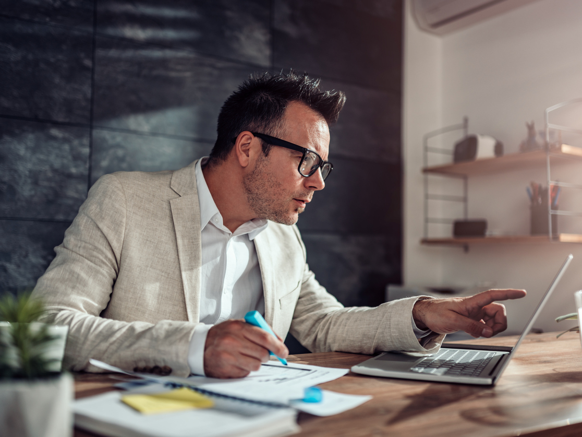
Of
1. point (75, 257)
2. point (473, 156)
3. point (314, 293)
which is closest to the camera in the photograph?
point (75, 257)

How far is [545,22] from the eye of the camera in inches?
121

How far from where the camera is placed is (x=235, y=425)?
542mm

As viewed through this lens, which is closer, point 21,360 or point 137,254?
point 21,360

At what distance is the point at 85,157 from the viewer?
250cm

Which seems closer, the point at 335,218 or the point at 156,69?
the point at 156,69

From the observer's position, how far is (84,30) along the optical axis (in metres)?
2.49

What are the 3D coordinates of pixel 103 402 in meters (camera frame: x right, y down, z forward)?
(-0.24, 0.23, 0.65)

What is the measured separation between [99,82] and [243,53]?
33.2 inches

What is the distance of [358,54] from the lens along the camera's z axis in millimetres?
3393

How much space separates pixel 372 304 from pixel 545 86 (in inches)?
66.2

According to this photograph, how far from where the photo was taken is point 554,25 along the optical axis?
3017 mm

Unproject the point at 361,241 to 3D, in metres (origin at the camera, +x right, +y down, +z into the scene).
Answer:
(0.46, 0.15, 3.34)

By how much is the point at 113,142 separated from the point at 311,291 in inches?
58.1

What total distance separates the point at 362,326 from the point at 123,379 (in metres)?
0.60

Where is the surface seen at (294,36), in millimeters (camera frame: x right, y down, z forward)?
(21, -1111, 3139)

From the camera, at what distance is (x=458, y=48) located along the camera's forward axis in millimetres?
3620

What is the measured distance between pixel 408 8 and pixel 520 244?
6.01ft

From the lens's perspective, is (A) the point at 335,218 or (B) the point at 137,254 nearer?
(B) the point at 137,254

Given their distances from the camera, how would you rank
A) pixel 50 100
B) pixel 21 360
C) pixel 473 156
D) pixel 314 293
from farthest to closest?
pixel 473 156
pixel 50 100
pixel 314 293
pixel 21 360

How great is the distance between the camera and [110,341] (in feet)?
3.07

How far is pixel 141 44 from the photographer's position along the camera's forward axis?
2648 millimetres

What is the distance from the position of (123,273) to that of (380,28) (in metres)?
2.85
